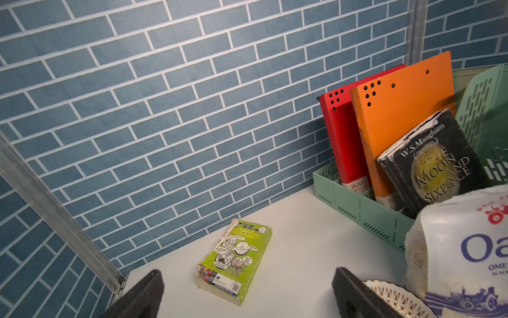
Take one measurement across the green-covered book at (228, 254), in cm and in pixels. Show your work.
Physical size: about 12.1 cm
Endpoints: (213, 248), (257, 267)
Size in pixels = sqrt((257 - 213)^2 + (267 - 248)^2) = 48 px
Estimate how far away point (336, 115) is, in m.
0.43
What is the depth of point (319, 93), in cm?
57.5
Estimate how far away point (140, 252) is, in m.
0.57
